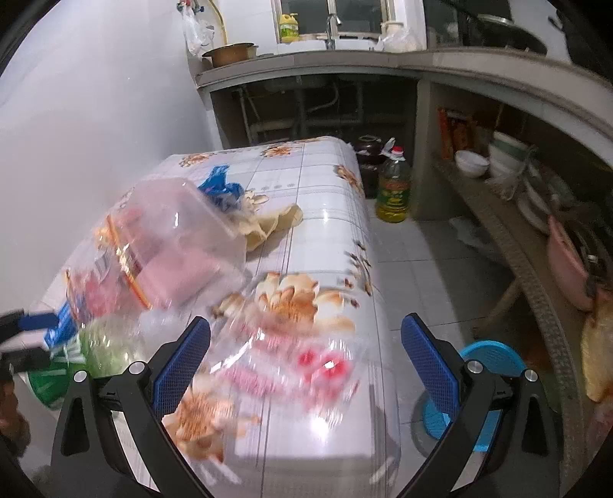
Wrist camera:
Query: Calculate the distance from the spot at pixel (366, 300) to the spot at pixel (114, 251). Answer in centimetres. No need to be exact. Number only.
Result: 27
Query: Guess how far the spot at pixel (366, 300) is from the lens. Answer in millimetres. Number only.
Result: 229
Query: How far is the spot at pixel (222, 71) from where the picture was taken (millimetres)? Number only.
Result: 786
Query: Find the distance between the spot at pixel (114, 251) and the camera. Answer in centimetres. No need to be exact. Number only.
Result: 19
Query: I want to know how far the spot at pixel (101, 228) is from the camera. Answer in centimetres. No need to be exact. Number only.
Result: 20
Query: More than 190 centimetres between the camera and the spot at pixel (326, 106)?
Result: no
